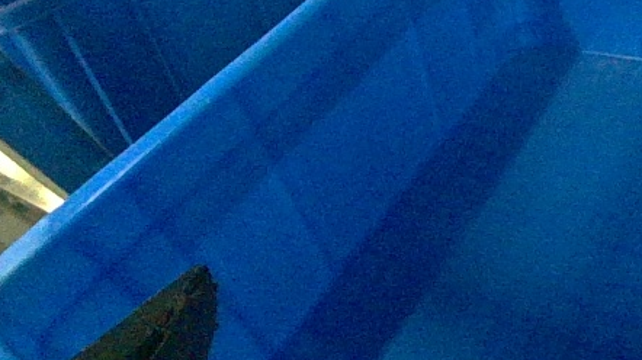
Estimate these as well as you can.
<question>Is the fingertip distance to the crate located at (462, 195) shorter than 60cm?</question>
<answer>Yep.</answer>
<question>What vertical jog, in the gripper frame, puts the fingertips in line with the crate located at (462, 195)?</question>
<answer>15.9cm down.</answer>
